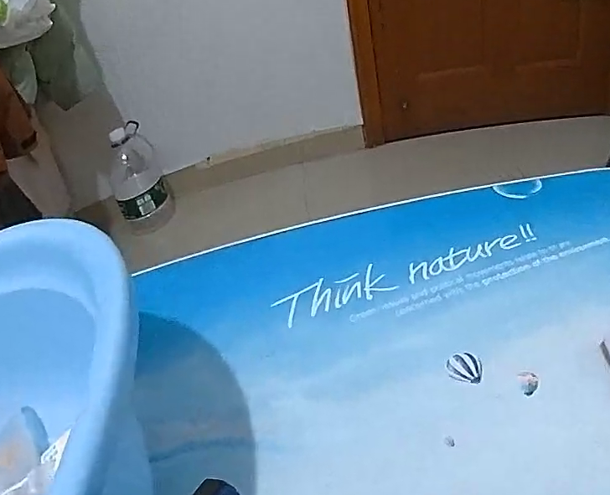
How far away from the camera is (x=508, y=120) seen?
1.586 m

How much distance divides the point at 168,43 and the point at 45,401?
136.8 centimetres

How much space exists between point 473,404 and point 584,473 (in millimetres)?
56

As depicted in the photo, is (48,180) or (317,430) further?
(48,180)

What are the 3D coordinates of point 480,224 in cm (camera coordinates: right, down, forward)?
(10.6, -1.5, 30.2)

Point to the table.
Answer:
(365,373)

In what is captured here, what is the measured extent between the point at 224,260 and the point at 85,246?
0.144 metres

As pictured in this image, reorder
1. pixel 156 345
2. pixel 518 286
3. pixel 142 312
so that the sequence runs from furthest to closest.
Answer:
pixel 142 312 > pixel 156 345 > pixel 518 286

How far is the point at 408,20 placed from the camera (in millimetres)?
1390

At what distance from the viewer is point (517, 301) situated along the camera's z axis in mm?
242

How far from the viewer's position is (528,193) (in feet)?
1.046

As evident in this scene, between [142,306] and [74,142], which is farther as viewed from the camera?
[74,142]

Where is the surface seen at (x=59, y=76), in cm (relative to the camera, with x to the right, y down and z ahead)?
(-65.2, -44.9, 117.1)

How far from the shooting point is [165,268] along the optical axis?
1.134 ft

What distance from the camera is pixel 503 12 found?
4.482 feet

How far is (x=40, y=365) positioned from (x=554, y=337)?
25.8 centimetres

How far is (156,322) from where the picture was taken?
0.985ft

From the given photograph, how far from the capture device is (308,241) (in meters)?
0.327

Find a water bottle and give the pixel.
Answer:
(139, 181)
